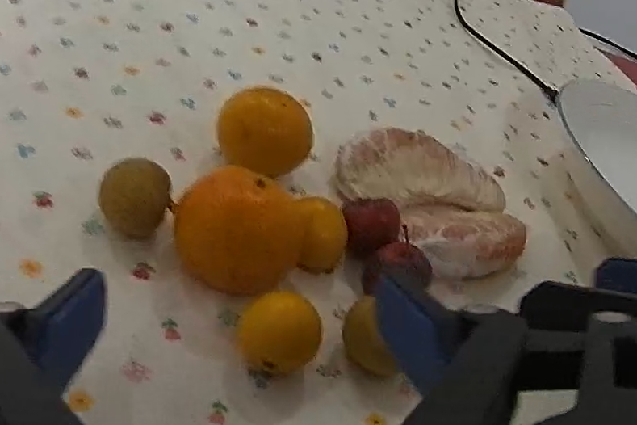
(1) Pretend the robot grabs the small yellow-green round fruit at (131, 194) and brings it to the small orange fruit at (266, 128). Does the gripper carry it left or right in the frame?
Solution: right
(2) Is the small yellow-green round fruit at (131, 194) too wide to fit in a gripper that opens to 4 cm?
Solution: no
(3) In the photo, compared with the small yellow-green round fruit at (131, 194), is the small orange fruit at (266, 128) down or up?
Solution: up
